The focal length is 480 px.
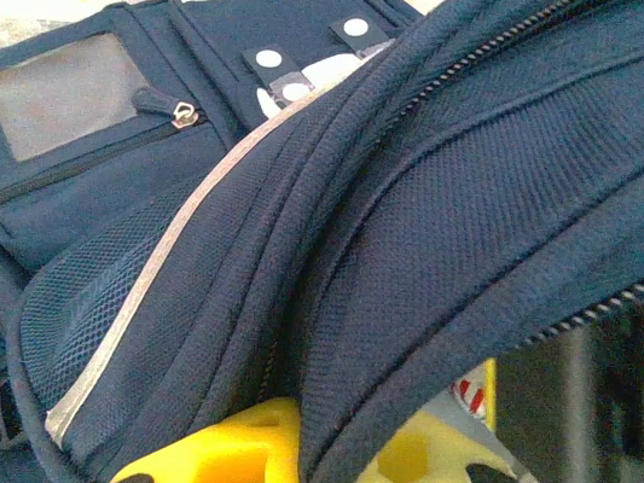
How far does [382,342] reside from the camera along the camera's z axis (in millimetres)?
62

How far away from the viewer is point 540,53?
2.85 inches

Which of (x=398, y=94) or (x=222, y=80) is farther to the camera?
(x=222, y=80)

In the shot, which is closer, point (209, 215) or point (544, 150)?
point (544, 150)

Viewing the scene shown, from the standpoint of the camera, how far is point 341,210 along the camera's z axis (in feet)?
0.257

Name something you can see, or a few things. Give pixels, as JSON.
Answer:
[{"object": "greyish window pocket", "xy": [56, 91]}]

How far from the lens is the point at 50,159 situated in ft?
0.783

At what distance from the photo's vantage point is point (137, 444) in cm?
8.9

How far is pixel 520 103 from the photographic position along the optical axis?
0.229 feet

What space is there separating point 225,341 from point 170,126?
20.4 cm

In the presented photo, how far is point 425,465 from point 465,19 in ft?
0.215

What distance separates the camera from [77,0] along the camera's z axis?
1.316 feet

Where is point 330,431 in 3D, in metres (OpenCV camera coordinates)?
(0.001, 0.024, 0.060)

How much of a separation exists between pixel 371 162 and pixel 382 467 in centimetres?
4.8

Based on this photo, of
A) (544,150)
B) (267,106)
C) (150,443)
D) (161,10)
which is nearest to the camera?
(544,150)

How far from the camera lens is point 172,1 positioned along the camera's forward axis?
0.969ft

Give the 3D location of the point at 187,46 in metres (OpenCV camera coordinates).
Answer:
(-0.081, -0.117, 0.282)
